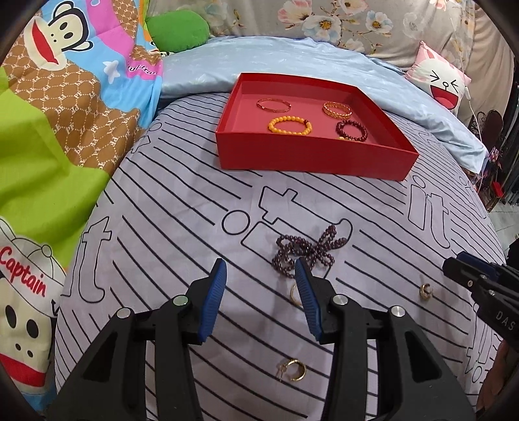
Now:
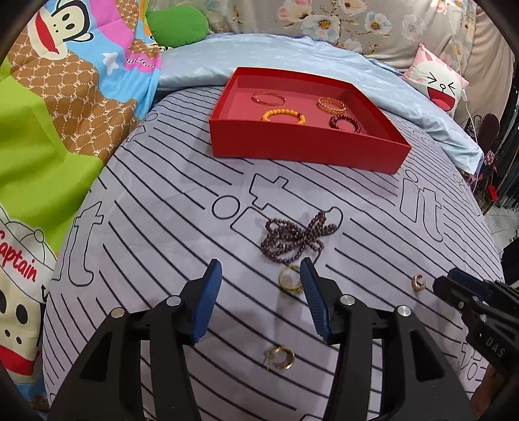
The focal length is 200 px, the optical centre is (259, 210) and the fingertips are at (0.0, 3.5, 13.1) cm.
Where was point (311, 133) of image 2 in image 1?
[319, 144]
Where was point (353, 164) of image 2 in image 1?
[361, 173]
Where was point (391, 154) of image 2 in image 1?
[399, 162]
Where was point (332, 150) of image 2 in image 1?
[341, 160]
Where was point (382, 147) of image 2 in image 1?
[390, 155]
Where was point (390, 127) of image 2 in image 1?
[396, 133]
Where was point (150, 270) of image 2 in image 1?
[163, 289]
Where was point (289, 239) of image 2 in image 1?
[300, 254]
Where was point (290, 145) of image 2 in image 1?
[298, 156]
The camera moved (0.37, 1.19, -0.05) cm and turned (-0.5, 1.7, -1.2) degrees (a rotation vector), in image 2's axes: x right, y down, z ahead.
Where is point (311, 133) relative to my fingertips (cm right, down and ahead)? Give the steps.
Match in image 1: (319, 144)
Lens distortion: too large to triangulate
Depth by eye: about 18.8 cm
Right of the camera: about 5.3 cm
Down from the camera: about -7.8 cm
From the fingertips = (right, down, depth) - fingertips = (5.3, -7.8, 18.8) - (0.0, 3.5, 13.1) = (5.3, -11.3, 5.7) cm
Would the fingertips close on that exact spot? no
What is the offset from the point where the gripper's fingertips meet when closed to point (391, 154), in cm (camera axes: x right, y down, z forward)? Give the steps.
Match in image 1: (399, 162)
Lens distortion: too large to triangulate
Depth by eye: about 19.8 cm
Right of the camera: about 16.1 cm
Down from the camera: about -6.8 cm
From the fingertips = (right, down, depth) - fingertips = (16.1, -6.8, 19.8) - (0.0, 3.5, 13.1) = (16.1, -10.3, 6.7) cm
Would the fingertips close on that exact spot? no
